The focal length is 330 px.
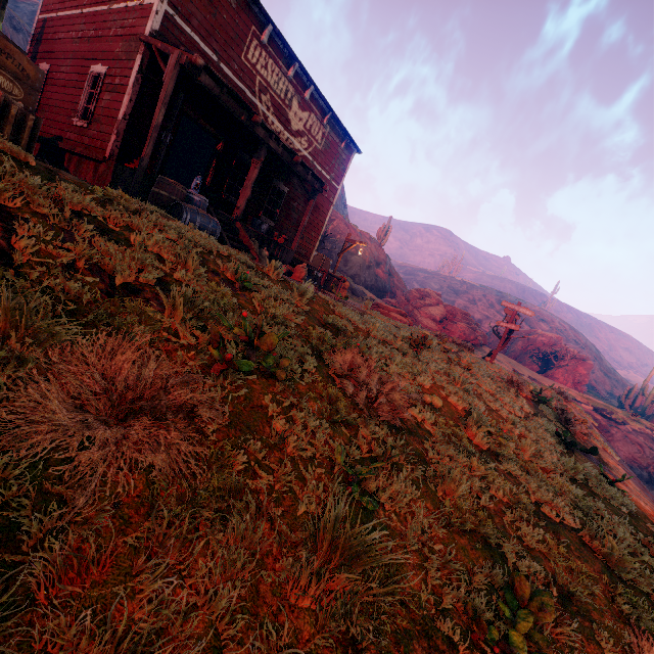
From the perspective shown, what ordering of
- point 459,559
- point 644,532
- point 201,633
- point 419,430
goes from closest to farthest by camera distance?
point 201,633, point 459,559, point 419,430, point 644,532

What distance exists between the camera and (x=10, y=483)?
1.57 m

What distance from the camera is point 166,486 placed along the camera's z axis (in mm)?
1926

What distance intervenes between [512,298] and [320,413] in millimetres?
69097

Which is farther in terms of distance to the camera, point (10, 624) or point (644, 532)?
point (644, 532)

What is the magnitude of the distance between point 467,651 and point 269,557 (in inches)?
54.1

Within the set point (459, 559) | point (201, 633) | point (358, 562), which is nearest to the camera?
point (201, 633)

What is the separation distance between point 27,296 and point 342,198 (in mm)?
61220

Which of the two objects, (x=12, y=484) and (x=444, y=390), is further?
(x=444, y=390)

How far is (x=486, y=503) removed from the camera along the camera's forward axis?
3.64 meters

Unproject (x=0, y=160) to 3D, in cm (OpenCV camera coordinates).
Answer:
(-313, -159, 314)

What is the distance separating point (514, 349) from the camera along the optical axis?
136 ft

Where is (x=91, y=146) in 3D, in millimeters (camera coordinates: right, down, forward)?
(-6488, -4968, 9008)

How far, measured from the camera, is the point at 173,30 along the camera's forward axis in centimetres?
850

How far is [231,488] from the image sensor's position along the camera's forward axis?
214 cm

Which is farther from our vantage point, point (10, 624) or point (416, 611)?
point (416, 611)

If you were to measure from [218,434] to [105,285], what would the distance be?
5.96 ft

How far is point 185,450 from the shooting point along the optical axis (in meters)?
1.95

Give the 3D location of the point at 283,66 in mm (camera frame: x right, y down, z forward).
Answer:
(-1525, -9134, 11484)

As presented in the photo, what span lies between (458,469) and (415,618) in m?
1.56

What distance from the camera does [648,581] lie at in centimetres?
376

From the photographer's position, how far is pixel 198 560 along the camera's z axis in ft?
5.72

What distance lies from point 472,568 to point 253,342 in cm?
265
